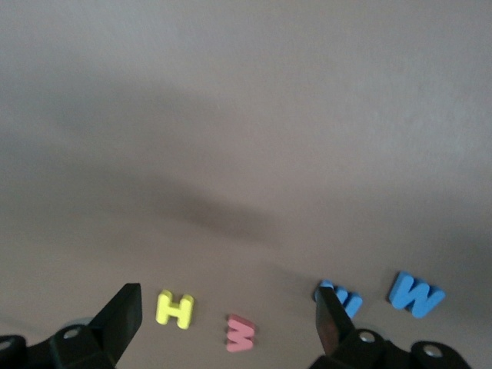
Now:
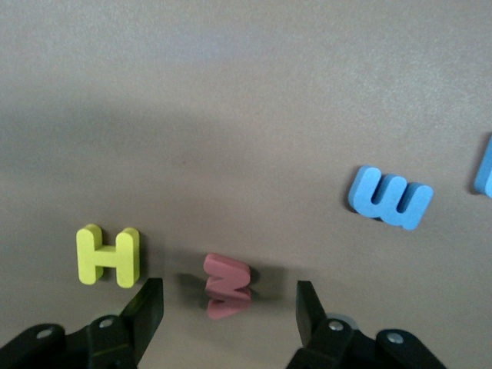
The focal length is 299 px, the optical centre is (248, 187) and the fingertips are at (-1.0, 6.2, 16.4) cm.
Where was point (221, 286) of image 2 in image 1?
[236, 335]
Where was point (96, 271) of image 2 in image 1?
[167, 317]
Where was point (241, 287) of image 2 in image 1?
[248, 336]
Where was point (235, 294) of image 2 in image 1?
[244, 340]
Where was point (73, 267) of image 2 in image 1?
[152, 312]
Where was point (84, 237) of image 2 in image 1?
[162, 298]
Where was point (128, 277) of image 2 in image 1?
[185, 323]
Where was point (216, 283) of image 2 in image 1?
[233, 332]
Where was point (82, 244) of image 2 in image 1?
[160, 301]
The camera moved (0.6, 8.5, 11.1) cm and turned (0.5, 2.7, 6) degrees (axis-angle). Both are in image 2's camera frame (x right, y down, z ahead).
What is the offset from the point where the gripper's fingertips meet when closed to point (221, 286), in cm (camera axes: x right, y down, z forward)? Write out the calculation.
In image 1: (236, 335)
Lens distortion: small
With the camera's turn undone = (236, 335) rotated by (-0.5, -2.7, -6) degrees = (238, 340)
Parallax in y = 340 - 286 = 54 px
Pixels from centre = 340 - 187 = 153 px
Depth = (focal length × move down - pixels from centre × move ahead) / parallax = (299 × 8.5 - 153 × 11.1) / 54 = (2541.5 - 1698.3) / 54 = 843.2 / 54 = 15.6 cm
Right of the camera = (x - centre x) × depth / focal length = (221 - 248) × 15.6 / 299 = -1.4 cm
Down from the camera = (y - centre y) × depth / focal length = (286 - 187) × 15.6 / 299 = 5.2 cm
From the fingertips = (right, down, depth) - fingertips = (-1.4, 5.2, 15.6) - (-1.0, 6.2, 16.4) = (-0.4, -1.0, -0.8) cm
Between the fingers? maybe
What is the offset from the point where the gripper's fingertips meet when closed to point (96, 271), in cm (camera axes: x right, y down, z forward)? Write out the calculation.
In image 1: (167, 317)
Lens distortion: small
With the camera's turn undone = (167, 317) rotated by (-0.5, -2.7, -6) degrees = (166, 330)
Parallax in x = 166 - 96 = 70 px
Pixels from centre = 166 - 248 = -82 px
Depth = (focal length × move right - pixels from centre × move ahead) / parallax = (299 × 0.6 - (-82) × 11.1) / 70 = (179.4 - (-910.2)) / 70 = 1089.6 / 70 = 15.6 cm
Right of the camera = (x - centre x) × depth / focal length = (96 - 248) × 15.6 / 299 = -7.9 cm
Down from the camera = (y - centre y) × depth / focal length = (271 - 187) × 15.6 / 299 = 4.4 cm
From the fingertips = (right, down, depth) - fingertips = (-7.9, 4.4, 15.6) - (-1.0, 6.2, 16.4) = (-6.9, -1.8, -0.8) cm
Between the fingers? no
